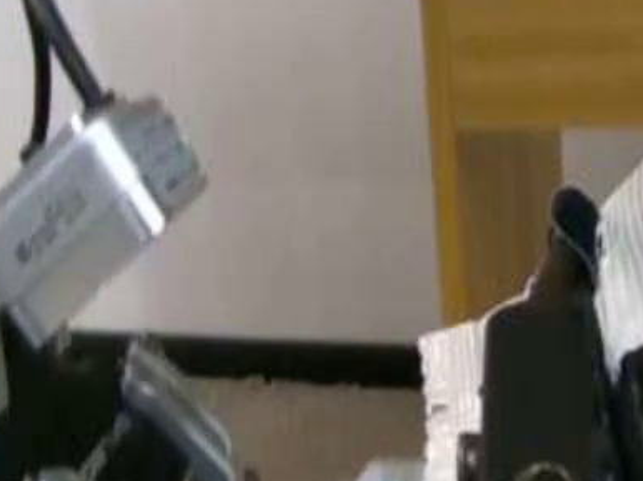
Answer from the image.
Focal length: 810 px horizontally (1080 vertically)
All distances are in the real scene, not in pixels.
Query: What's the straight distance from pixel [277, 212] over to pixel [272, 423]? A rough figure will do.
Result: 8 in
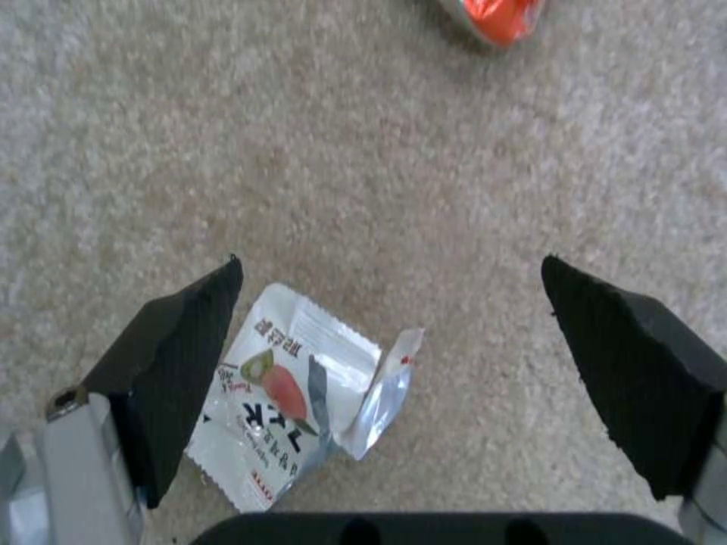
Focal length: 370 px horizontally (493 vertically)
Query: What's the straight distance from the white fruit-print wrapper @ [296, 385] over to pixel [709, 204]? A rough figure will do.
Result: 8 in
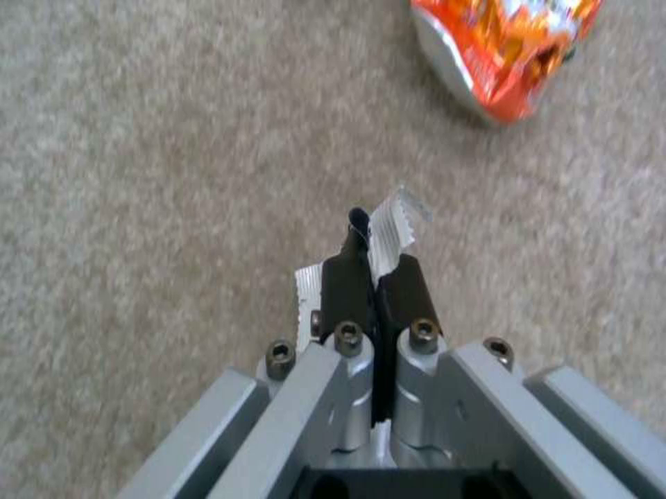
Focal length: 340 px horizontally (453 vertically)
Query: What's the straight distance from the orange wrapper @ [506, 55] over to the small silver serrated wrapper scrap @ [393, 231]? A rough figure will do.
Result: 3 in
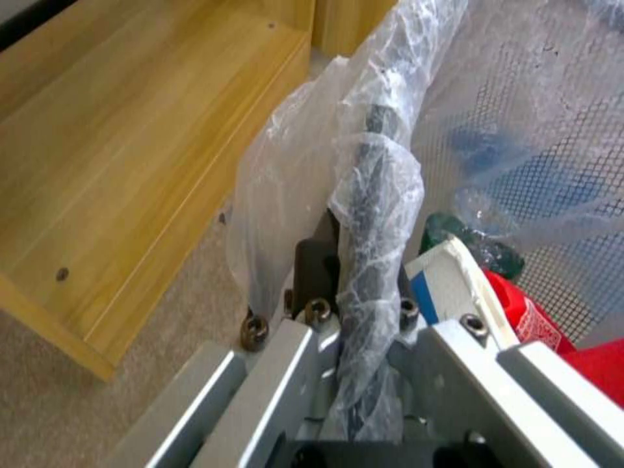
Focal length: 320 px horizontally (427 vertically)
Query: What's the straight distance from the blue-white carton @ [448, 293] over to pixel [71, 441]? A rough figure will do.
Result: 18 in
